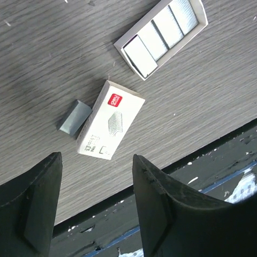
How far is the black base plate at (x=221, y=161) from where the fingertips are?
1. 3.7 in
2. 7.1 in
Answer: 2
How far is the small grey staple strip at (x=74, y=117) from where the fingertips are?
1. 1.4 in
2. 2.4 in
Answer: 1
